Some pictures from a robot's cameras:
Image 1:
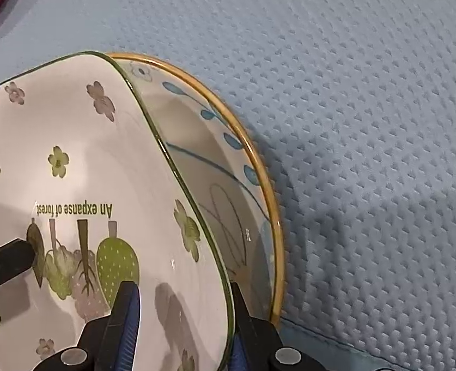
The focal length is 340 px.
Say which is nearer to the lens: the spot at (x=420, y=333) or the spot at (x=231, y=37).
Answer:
The spot at (x=420, y=333)
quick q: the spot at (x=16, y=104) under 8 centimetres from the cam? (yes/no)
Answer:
No
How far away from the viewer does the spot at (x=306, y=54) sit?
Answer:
13.6 centimetres
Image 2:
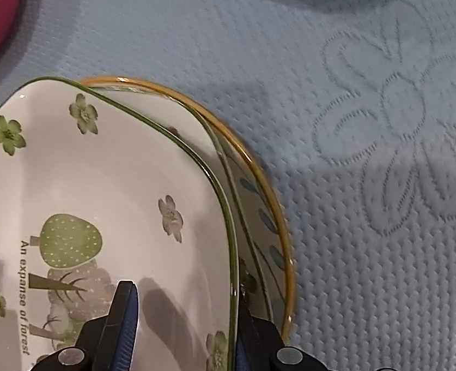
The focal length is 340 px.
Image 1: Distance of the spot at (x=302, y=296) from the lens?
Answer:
13.4 centimetres
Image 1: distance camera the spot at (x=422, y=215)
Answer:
11.7 centimetres
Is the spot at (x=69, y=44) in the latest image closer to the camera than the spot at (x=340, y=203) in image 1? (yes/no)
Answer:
No
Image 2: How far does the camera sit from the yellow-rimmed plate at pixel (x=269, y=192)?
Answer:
13.8 centimetres
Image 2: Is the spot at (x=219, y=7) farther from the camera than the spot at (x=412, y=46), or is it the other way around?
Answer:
The spot at (x=219, y=7)
